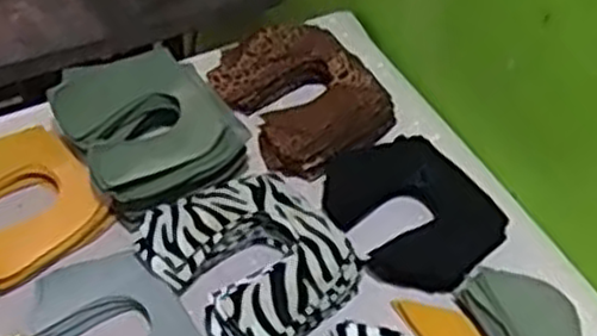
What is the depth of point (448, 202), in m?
0.750
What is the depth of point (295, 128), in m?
0.821
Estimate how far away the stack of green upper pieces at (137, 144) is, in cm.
79.4
